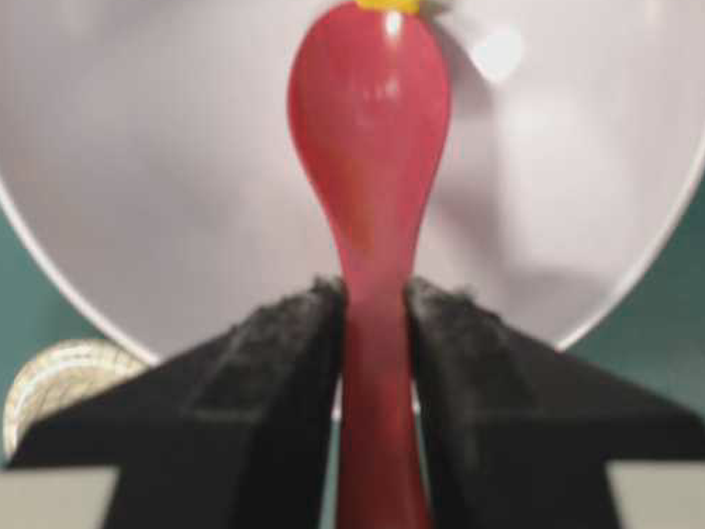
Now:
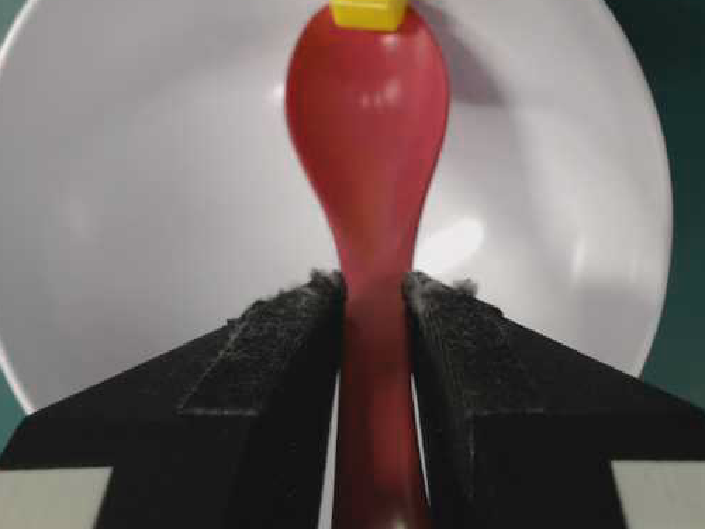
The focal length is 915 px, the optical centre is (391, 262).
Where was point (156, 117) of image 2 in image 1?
out of view
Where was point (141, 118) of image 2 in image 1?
out of view
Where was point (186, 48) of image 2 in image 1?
out of view
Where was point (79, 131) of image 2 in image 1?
out of view
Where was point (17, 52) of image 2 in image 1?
out of view
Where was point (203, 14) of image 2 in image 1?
out of view
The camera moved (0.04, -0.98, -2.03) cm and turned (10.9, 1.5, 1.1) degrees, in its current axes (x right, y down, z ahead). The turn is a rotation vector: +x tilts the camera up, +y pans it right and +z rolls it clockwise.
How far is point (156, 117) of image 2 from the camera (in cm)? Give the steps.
Same point in image 1: out of view, so can't triangulate
Depth by eye ≈ 23.5 cm
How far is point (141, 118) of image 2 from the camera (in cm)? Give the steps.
Same point in image 1: out of view, so can't triangulate
Depth by eye ≈ 23.3 cm
